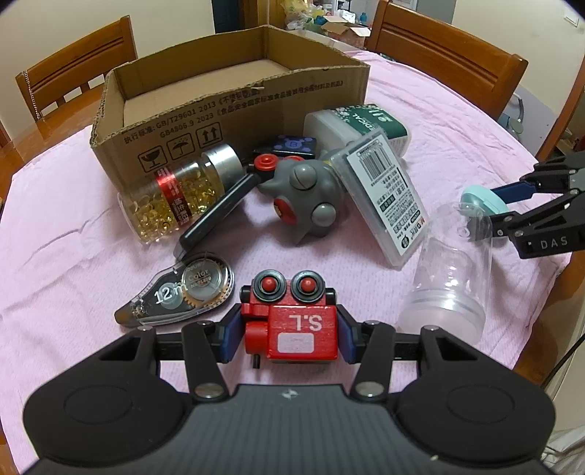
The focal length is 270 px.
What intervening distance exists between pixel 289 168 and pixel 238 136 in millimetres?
67

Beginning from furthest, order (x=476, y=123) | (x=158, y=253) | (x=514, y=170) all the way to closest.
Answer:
(x=476, y=123)
(x=514, y=170)
(x=158, y=253)

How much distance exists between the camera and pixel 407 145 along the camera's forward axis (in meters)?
0.227

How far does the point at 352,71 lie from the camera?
0.206m

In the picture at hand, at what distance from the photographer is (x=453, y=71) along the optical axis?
1.325 feet

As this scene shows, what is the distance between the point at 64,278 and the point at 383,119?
312mm

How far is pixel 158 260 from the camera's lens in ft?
0.597

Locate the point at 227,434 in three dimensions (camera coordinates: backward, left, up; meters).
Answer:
(-0.043, 0.012, -0.037)

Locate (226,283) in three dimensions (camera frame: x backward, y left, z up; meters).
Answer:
(-0.168, 0.039, -0.025)

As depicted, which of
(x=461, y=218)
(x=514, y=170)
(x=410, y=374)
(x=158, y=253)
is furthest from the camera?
(x=514, y=170)

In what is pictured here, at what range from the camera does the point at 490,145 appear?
0.908 ft

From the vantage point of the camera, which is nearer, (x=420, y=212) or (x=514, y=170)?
(x=420, y=212)

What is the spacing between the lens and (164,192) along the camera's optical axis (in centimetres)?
16.5

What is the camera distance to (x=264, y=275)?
138 mm

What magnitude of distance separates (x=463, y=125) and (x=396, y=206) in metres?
0.250

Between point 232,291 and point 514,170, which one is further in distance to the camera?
point 514,170

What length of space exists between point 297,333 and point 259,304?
0.080 feet

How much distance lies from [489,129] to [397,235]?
31.1 cm

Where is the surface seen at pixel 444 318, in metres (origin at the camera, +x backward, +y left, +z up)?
(-0.121, -0.080, -0.038)

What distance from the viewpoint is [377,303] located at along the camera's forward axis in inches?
6.56

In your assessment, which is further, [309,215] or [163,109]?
[163,109]

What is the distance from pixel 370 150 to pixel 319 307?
0.358 ft

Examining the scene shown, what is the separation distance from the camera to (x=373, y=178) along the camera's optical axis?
16.8 centimetres
